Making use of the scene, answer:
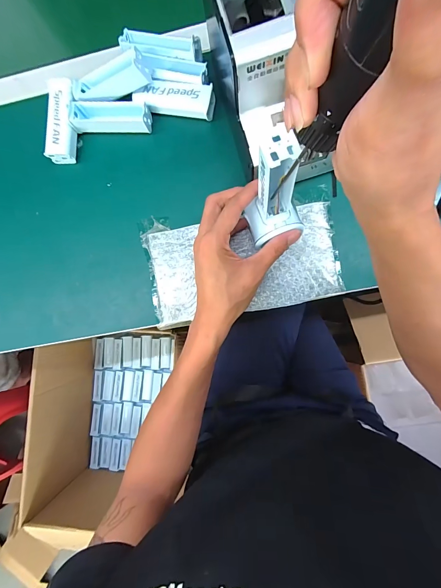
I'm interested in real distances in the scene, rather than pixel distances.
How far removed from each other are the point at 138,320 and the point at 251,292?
0.518ft

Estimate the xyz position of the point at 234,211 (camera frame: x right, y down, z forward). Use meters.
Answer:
(0.014, -0.083, 0.292)

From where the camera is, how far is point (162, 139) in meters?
0.39

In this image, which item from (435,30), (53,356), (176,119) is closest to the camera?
(435,30)

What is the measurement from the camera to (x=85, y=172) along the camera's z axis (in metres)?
0.40

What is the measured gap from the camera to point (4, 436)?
42.44 inches

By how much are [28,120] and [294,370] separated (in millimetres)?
585

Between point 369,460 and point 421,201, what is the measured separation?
27.0 centimetres

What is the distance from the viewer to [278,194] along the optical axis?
29.6 cm

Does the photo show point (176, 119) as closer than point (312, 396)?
Yes

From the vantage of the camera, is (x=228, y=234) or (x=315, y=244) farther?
(x=315, y=244)

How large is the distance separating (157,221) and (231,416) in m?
0.33

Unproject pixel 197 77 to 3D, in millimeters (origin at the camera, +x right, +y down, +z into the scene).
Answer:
(-28, -266, 357)

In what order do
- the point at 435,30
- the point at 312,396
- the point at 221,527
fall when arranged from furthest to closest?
the point at 312,396 > the point at 221,527 > the point at 435,30

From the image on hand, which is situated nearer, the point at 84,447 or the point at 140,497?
the point at 140,497

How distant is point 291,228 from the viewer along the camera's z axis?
30.2 cm

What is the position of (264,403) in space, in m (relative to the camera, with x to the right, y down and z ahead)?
(0.073, 0.182, 0.480)

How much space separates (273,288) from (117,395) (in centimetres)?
81.9

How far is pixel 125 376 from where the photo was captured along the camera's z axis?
972 mm

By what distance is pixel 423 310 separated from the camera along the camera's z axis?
208mm

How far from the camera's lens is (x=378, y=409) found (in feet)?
3.19

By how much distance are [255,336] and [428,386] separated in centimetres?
24.3

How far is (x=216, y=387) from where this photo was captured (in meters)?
0.46
